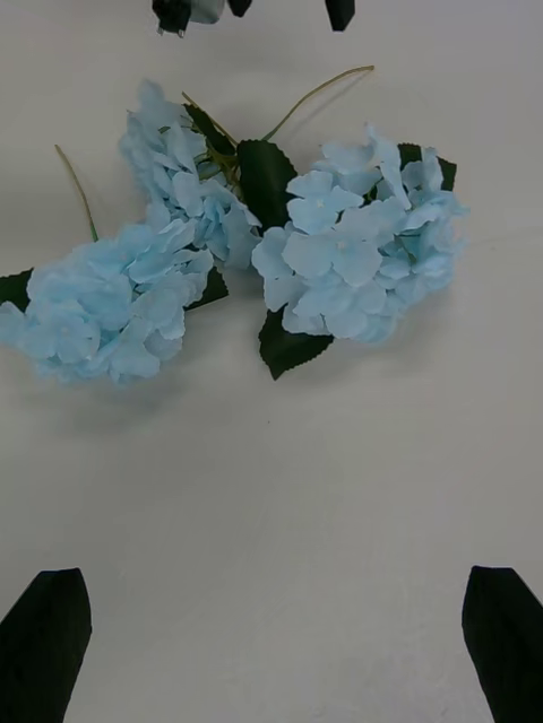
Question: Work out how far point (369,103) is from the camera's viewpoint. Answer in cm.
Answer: About 43 cm.

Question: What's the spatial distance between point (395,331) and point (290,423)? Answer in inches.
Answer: Around 4 in, point to point.

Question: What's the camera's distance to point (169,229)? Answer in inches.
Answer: That's 11 in.

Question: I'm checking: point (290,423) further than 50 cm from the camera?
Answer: No.

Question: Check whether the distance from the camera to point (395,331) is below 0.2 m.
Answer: No.

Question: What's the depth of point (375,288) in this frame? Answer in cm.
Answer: It's roughly 32 cm from the lens.

